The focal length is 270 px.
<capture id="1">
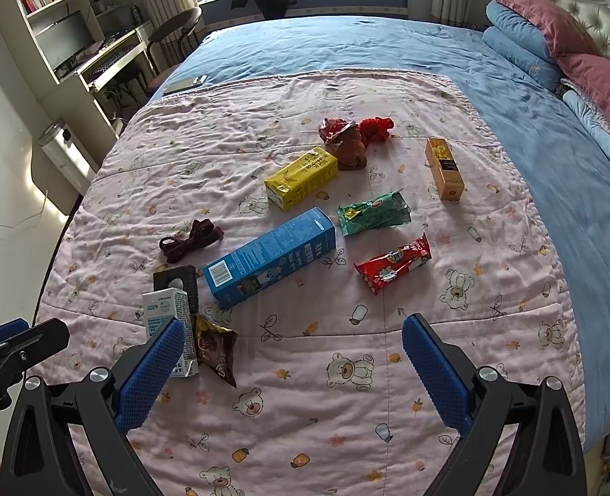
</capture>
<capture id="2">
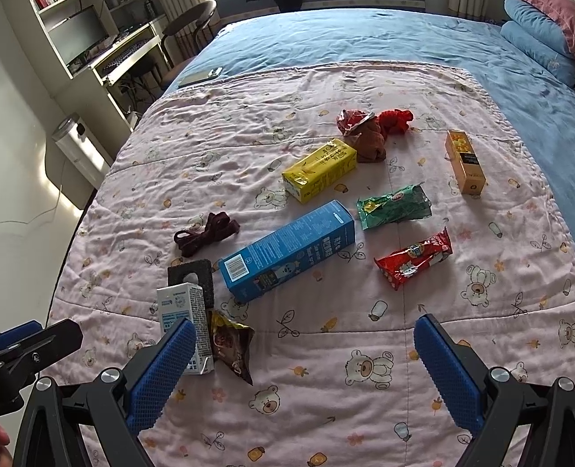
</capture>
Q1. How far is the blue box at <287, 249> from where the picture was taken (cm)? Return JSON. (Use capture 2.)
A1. {"result_cm": 32.8}

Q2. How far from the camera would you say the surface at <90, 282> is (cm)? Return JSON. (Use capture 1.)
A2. {"result_cm": 38.4}

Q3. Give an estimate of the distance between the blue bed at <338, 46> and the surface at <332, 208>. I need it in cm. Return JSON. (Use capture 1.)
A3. {"result_cm": 81.4}

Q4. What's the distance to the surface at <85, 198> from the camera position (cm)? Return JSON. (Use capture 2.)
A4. {"result_cm": 133.8}

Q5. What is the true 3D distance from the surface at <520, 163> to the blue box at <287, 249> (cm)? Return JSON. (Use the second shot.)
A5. {"result_cm": 47.9}

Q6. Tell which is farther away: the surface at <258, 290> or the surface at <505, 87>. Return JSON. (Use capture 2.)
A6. {"result": "surface at <505, 87>"}

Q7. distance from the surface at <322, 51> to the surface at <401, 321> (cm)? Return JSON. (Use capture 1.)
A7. {"result_cm": 93.2}

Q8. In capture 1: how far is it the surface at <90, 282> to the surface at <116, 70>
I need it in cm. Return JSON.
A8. {"result_cm": 138.8}

